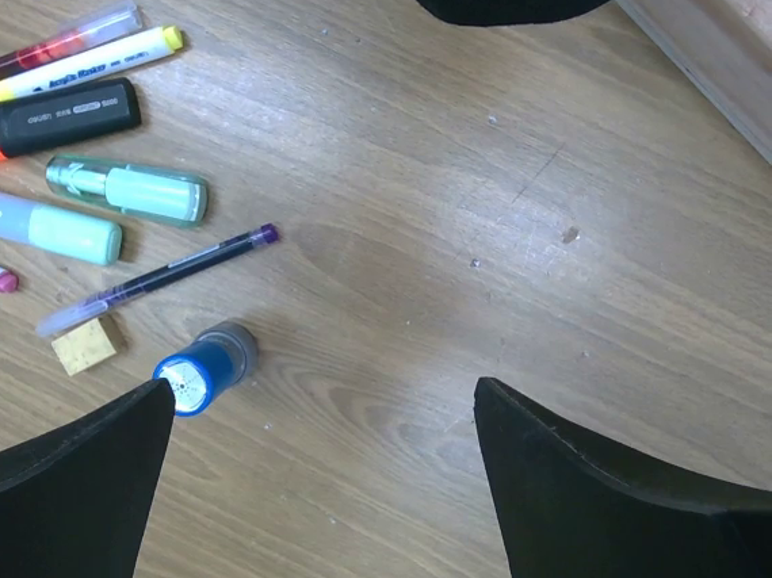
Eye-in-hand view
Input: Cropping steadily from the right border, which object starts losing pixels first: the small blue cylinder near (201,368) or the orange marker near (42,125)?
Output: the small blue cylinder
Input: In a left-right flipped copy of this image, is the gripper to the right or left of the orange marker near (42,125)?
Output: left
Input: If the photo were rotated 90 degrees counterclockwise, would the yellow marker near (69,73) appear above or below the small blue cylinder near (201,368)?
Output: below
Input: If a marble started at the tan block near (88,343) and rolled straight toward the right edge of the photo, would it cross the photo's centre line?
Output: yes
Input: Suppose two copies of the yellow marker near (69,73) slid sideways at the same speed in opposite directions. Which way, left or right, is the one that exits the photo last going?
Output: right
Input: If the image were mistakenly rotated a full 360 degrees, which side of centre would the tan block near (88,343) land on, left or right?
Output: left
